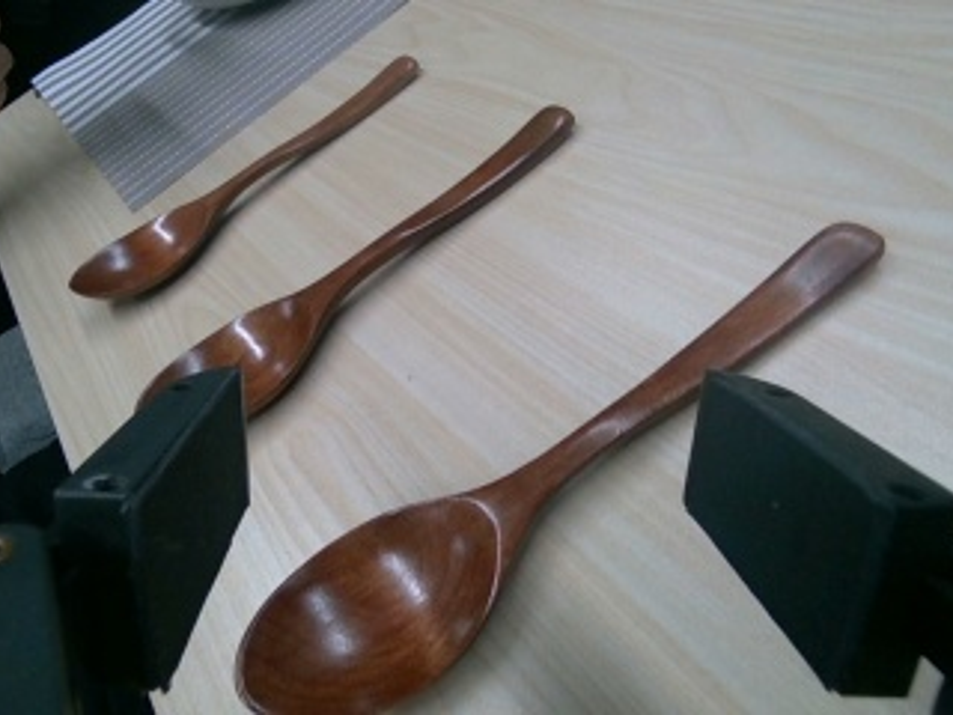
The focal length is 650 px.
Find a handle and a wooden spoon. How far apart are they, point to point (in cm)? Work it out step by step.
Handle: pixel (546, 126), depth ≈ 23.3 cm
Wooden spoon: pixel (266, 341), depth ≈ 22.3 cm
Difference across the image ≈ 12.6 cm
Depth difference = 23.3 - 22.3 = 1.0 cm
Straight-line distance = √(difference across the image² + depth difference²) = √(12.6² + 1.0²) = 12.6 cm
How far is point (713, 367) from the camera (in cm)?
15.7
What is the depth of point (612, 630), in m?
0.14
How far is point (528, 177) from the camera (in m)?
0.23
